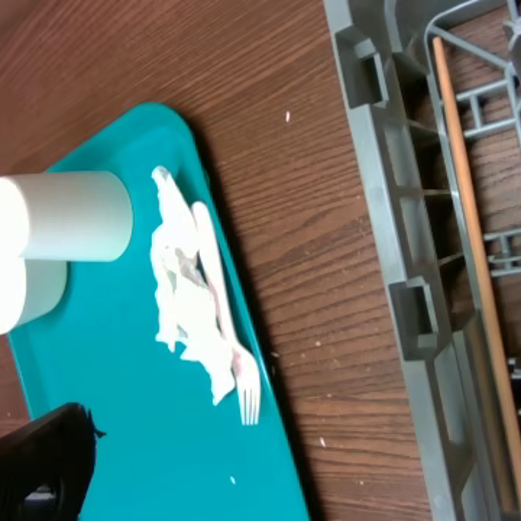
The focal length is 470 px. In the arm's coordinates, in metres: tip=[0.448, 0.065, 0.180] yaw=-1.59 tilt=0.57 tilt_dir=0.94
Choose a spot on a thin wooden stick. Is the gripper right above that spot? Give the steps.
Thin wooden stick: pixel (481, 272)
Going straight down, the gripper lands at: (435, 320)
Offset right in the picture ≈ 0.007 m
Offset up in the picture ≈ 0.011 m
Picture right, in the arm's axes = (cos(yaw), sin(yaw)) = (cos(-1.59), sin(-1.59)) = (-0.019, -1.000)
Picture up, in the arm's axes = (-sin(yaw), cos(yaw)) = (1.000, -0.019)
Move = offset right × picture right + offset up × picture up = 0.007 × (-0.019, -1.000) + 0.011 × (1.000, -0.019) = (0.011, -0.007) m
Target = tip + move = (0.448, 0.065) + (0.011, -0.007) = (0.459, 0.058) m
Length of the move = √(0.011² + (-0.007)²) = 0.013 m
Lined up (within 0.02 m)? 0.013 < 0.02, so yes
